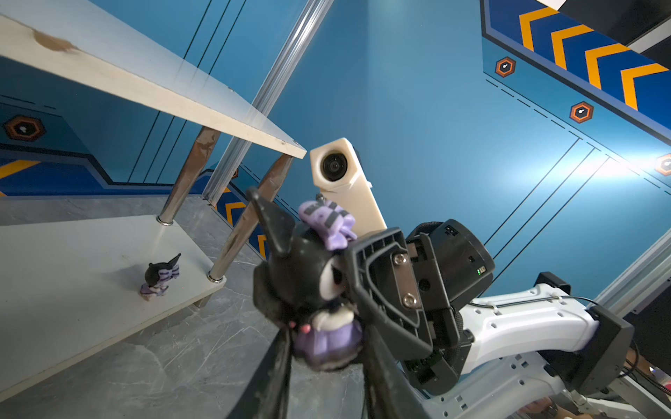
How far away from the viewer does the black-eared figurine at 312,286 sit? Tell me briefly.
Depth: 8.2 centimeters.
How far away from the viewer does pixel 433,362 sit? Tell me briefly.
Depth: 21.7 centimeters.
How far away from the viewer does pixel 241,278 sit? Tell me briefly.
Depth: 59.4 centimeters.
How far away from the viewer does pixel 309,238 sit? Tell me briefly.
Depth: 8.6 centimeters.
